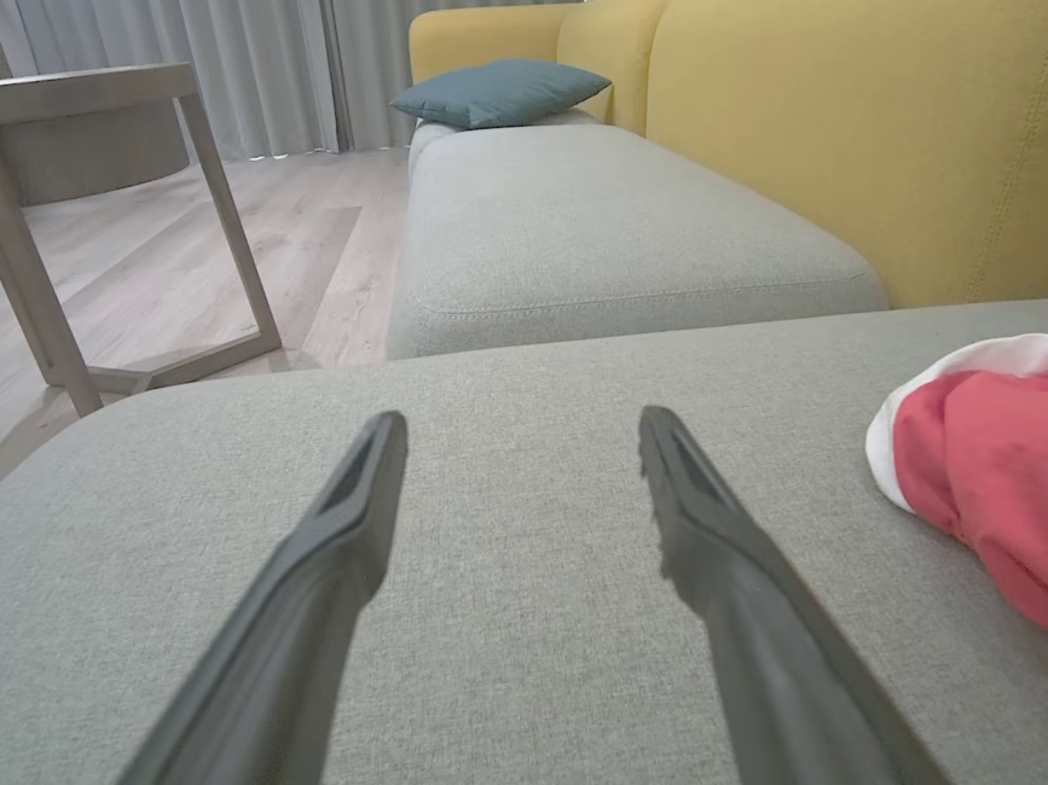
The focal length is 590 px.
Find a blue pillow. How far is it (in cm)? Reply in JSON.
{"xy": [511, 92], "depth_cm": 159.5}
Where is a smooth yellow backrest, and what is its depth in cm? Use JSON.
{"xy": [984, 88], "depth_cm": 56.1}
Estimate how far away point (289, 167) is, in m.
3.142
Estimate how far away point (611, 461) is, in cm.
30.9
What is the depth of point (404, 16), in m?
3.249
